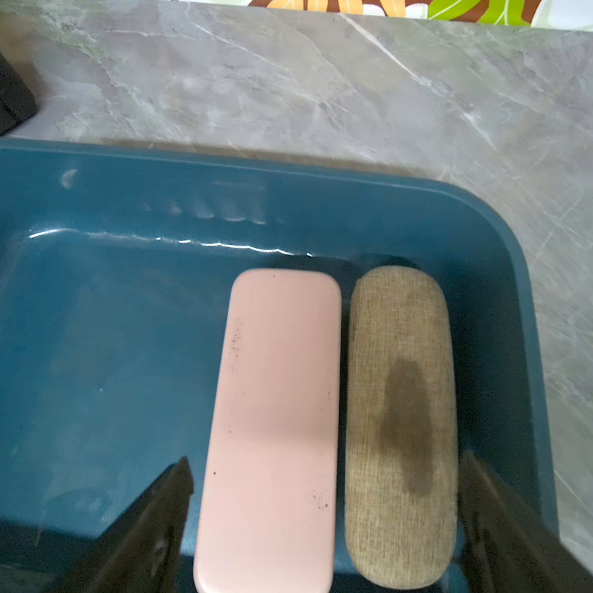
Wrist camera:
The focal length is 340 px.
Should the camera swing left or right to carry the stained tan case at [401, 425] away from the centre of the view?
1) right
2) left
2
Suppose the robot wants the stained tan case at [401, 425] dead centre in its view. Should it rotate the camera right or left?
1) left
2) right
2
